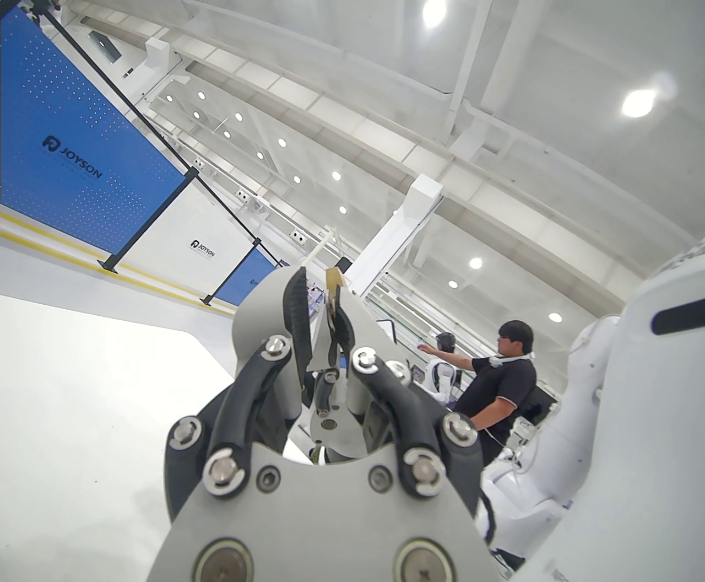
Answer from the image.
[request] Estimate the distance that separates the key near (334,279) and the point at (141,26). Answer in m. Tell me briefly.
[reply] ~10.13 m
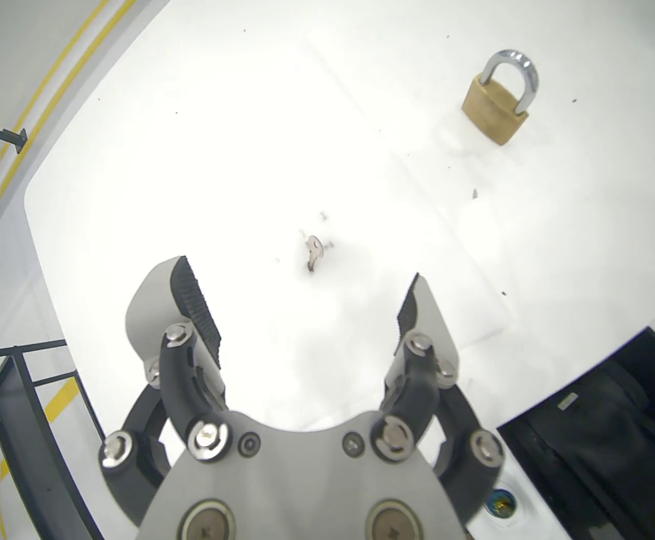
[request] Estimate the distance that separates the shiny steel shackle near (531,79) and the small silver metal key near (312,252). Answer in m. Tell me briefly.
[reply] ~0.18 m
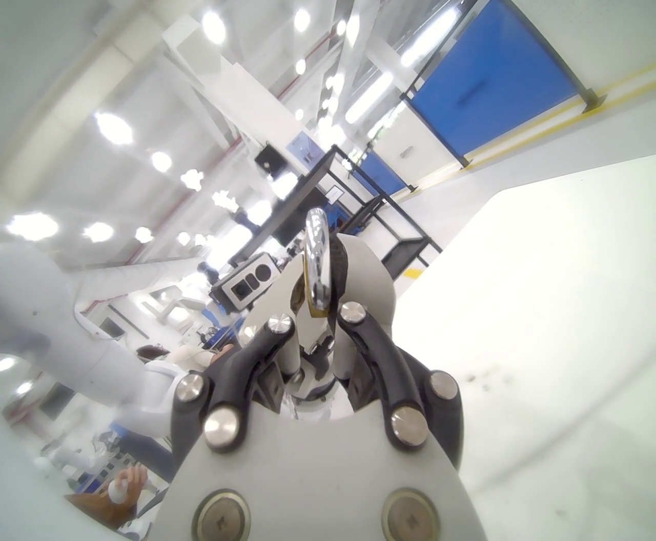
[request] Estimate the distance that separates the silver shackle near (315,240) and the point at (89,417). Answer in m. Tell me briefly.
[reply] ~5.82 m
